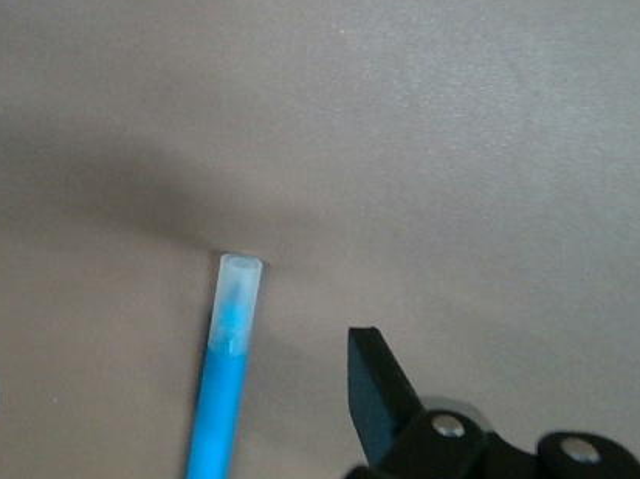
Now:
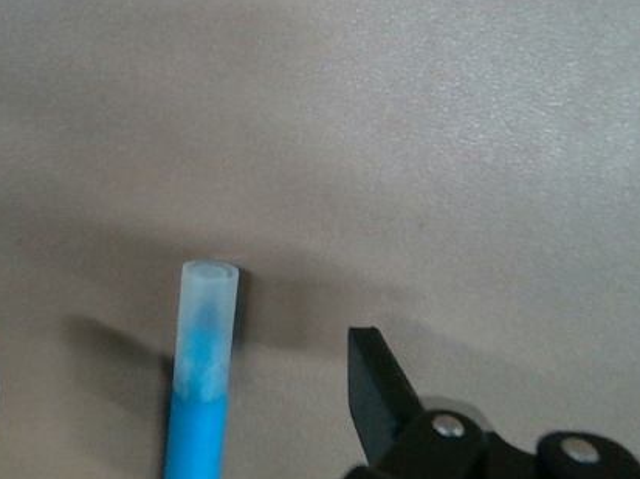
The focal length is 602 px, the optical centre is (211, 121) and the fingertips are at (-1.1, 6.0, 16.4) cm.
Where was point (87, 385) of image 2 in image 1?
[144, 327]
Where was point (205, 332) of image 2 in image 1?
[235, 307]
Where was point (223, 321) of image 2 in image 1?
[249, 297]
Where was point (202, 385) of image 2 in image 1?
[231, 344]
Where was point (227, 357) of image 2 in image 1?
[250, 324]
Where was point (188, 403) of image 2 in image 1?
[219, 357]
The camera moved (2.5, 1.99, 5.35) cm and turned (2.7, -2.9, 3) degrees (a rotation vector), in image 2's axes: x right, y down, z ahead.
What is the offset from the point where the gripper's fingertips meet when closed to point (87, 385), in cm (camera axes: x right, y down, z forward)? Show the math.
In image 1: (144, 327)
Lens distortion: small
Corrected for the turn = (144, 327) rotated by (-2.7, 2.9, -3) degrees = (186, 361)
Parallax in x = 186 - 87 = 99 px
Pixels from centre = 186 - 211 = -25 px
Depth = (focal length · move right - pixels from centre · move ahead) / parallax = (602 · 2.5 - (-25) · 5.35) / 99 = (1505 - (-133.75)) / 99 = 1638.75 / 99 = 16.6 cm
Right of the camera = (x - centre x) · depth / focal length = (87 - 211) · 16.6 / 602 = -3.4 cm
Down from the camera = (y - centre y) · depth / focal length = (385 - 121) · 16.6 / 602 = 7.3 cm
From the fingertips = (right, down, depth) - fingertips = (-3.4, 7.3, 16.6) - (-1.1, 6.0, 16.4) = (-2.3, 1.3, 0.2) cm
Between the fingers? maybe
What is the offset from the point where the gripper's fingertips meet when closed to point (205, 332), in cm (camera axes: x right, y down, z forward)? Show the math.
In image 1: (235, 307)
Lens distortion: small
Corrected for the turn = (235, 307) rotated by (-2.7, 2.9, -3) degrees = (277, 337)
Parallax in x = 277 - 205 = 72 px
Pixels from centre = 277 - 211 = 66 px
Depth = (focal length · move right - pixels from centre · move ahead) / parallax = (602 · 2.5 - 66 · 5.35) / 72 = (1505 - 353.1) / 72 = 1151.9 / 72 = 16.0 cm
Right of the camera = (x - centre x) · depth / focal length = (205 - 211) · 16.0 / 602 = -0.2 cm
Down from the camera = (y - centre y) · depth / focal length = (332 - 121) · 16.0 / 602 = 5.6 cm
From the fingertips = (right, down, depth) - fingertips = (-0.2, 5.6, 16.0) - (-1.1, 6.0, 16.4) = (0.9, -0.4, -0.4) cm
Between the fingers? yes
